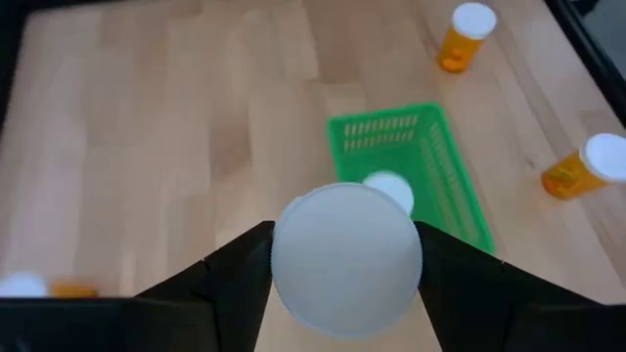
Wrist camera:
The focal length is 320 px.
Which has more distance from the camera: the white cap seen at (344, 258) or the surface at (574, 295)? Farther: the white cap seen at (344, 258)
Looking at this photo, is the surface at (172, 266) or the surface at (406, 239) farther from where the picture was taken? I'd go with the surface at (172, 266).
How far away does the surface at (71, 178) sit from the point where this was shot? Its depth is about 353 millimeters.
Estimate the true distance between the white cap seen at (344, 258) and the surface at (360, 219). That's roughly 12 millimeters.
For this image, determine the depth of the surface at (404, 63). Close to 392 millimeters.
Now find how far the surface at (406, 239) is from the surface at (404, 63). The distance is about 351 millimeters.
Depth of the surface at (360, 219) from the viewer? It's about 94 millimeters away.
